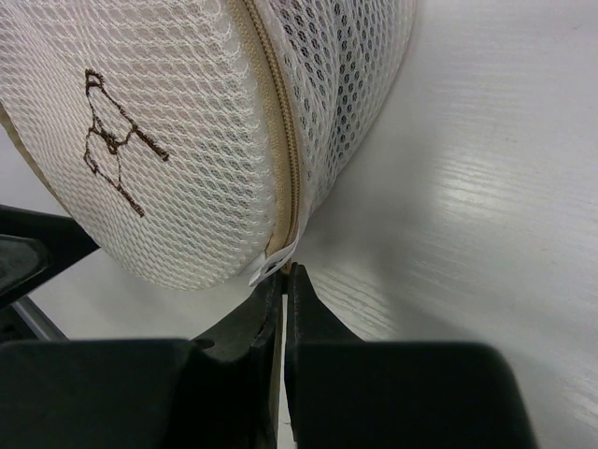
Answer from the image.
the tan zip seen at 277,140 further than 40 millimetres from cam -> Yep.
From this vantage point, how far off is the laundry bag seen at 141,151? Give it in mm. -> 118
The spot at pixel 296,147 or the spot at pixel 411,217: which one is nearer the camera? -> spot at pixel 296,147
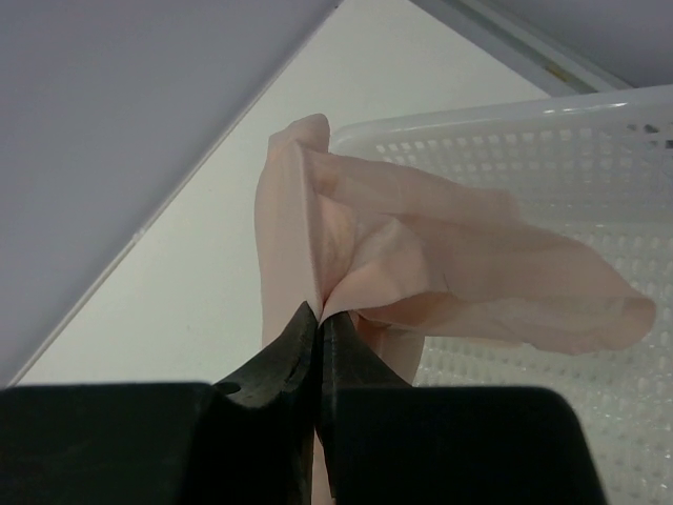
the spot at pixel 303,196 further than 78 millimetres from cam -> Yep.
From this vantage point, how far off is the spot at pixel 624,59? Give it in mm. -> 323
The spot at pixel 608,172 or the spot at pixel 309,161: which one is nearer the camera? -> spot at pixel 309,161
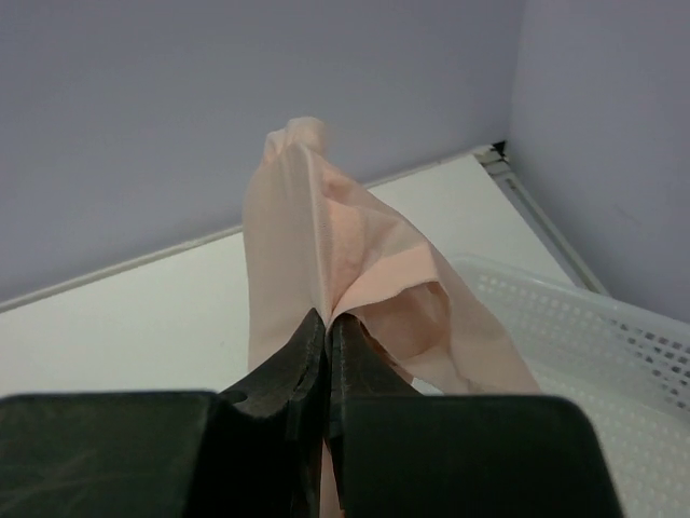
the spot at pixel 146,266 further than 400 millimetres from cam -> Yep.
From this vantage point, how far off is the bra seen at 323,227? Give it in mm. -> 142
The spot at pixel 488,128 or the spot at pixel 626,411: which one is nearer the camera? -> spot at pixel 626,411
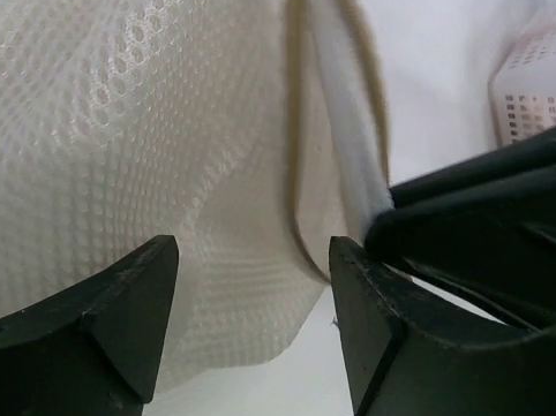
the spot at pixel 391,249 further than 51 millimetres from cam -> Yep.
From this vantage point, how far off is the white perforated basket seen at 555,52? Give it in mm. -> 408
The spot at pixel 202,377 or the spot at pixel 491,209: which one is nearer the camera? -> spot at pixel 491,209
